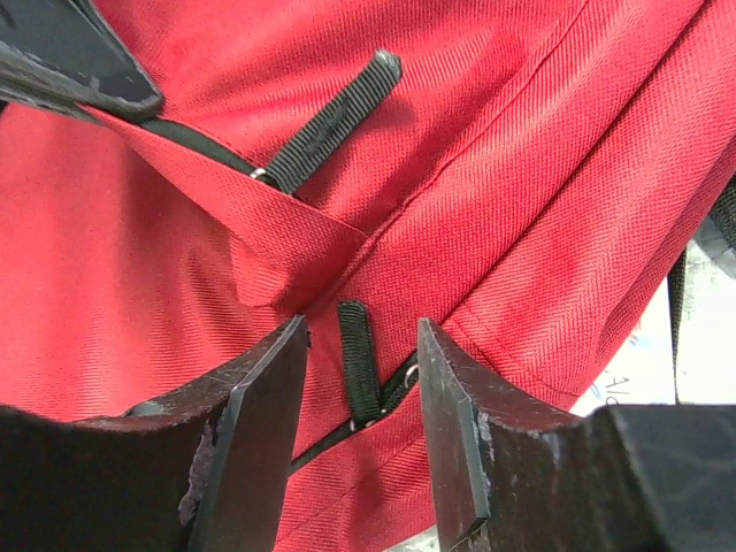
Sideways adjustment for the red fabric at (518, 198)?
For the red fabric at (518, 198): 4.9 centimetres right.

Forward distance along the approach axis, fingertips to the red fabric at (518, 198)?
That'd be 2.6 centimetres.

